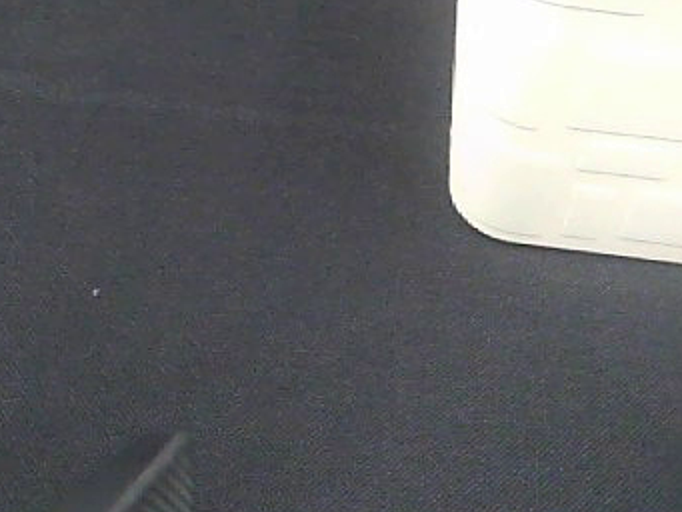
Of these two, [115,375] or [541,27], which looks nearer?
[541,27]

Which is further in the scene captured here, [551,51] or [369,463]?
[369,463]

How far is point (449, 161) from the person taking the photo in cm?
47.9

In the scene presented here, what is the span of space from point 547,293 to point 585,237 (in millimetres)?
30

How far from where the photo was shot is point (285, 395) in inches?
15.71

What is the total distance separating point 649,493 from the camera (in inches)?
14.72

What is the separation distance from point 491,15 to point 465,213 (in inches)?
4.98

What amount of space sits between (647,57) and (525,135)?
0.201ft

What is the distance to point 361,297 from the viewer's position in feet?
1.41

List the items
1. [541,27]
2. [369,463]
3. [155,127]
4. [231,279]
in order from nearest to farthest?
[541,27], [369,463], [231,279], [155,127]

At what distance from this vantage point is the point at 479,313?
1.390 ft

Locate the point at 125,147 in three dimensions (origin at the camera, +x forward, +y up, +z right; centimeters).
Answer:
(47.9, 5.1, -10.0)

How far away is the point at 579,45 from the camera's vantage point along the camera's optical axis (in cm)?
32.8

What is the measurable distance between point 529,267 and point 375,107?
12.0 cm

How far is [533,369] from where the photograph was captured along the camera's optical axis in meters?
0.41

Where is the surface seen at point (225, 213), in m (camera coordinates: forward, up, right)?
(0.456, 0.019, -0.052)

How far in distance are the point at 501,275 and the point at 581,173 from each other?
69 millimetres

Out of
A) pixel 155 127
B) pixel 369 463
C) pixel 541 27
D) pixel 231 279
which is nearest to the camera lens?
pixel 541 27

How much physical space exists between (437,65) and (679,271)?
16.8 cm

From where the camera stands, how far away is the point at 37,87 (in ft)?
1.65

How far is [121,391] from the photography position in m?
0.40

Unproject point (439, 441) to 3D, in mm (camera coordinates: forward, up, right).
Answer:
(387, -72, 38)

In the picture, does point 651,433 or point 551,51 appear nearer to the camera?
point 551,51
